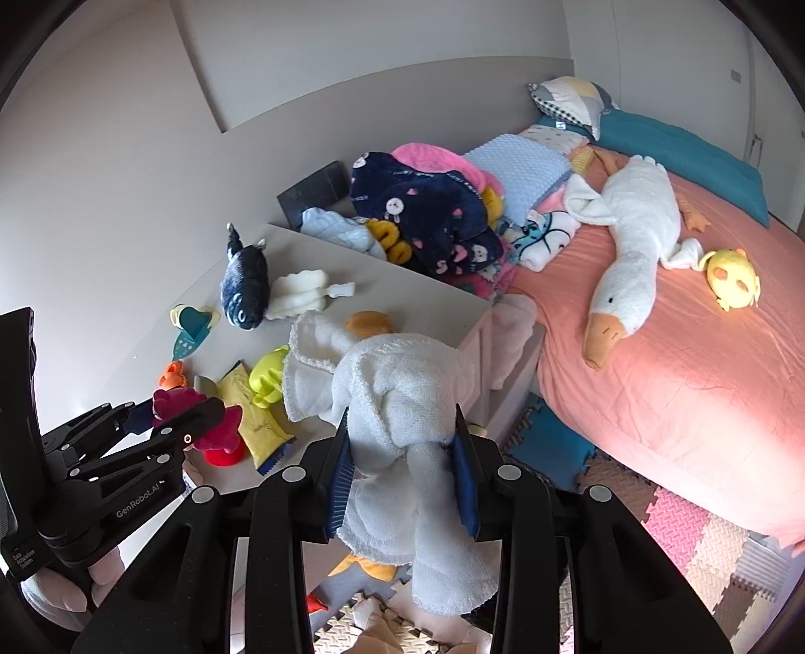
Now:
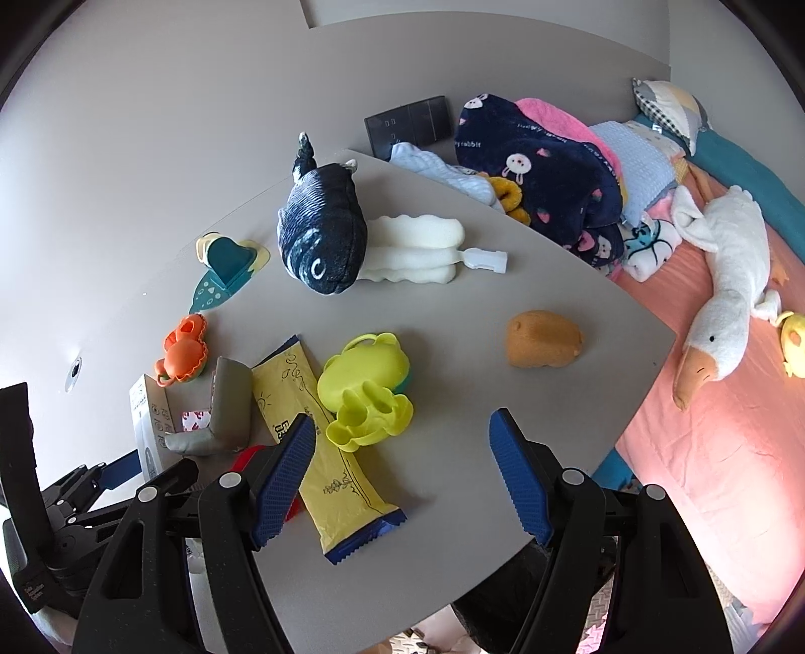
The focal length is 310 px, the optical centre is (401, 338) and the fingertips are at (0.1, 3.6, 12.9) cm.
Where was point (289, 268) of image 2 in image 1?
[229, 319]
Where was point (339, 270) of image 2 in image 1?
[252, 314]
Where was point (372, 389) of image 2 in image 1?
[274, 373]
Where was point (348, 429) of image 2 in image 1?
[263, 397]
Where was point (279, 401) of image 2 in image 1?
[231, 395]
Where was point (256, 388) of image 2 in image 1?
[219, 393]
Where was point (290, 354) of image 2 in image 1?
[236, 371]
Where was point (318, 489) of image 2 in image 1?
[250, 431]
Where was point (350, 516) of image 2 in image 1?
[267, 441]
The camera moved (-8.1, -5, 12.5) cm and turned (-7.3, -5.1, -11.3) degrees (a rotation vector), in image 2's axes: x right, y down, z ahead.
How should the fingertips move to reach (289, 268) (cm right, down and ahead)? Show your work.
Match in image 1: (229, 319)
Lens distortion: too large to triangulate
Depth ≈ 20.5 cm
Right of the camera ≈ -7.9 cm
Down from the camera ≈ -4.9 cm
From the fingertips = (right, down, depth) - fingertips = (-7.9, -4.9, 20.5) - (0.1, 3.6, 12.9) = (-8.0, -8.5, 7.6) cm
Is that point where the fingertips would close? no
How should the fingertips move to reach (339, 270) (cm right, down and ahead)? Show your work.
Match in image 1: (252, 314)
Lens distortion: too large to triangulate
Depth ≈ 17.3 cm
Right of the camera ≈ -3.6 cm
Down from the camera ≈ -3.9 cm
From the fingertips = (right, down, depth) - fingertips = (-3.6, -3.9, 17.3) - (0.1, 3.6, 12.9) = (-3.7, -7.5, 4.4) cm
Is that point where the fingertips would close? no
